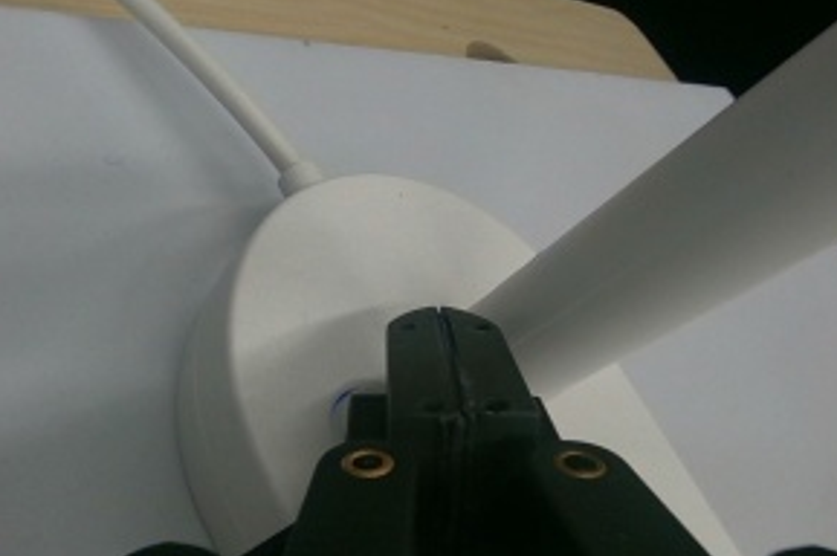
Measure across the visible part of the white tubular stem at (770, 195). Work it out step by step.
Actual size ≈ 2.1 cm
Edges: (713, 119), (812, 251)
Size in the image = sqrt((812 - 713)^2 + (251 - 119)^2) = 165 px
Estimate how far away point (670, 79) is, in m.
0.46
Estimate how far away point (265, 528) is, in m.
0.10
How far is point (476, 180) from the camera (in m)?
0.22
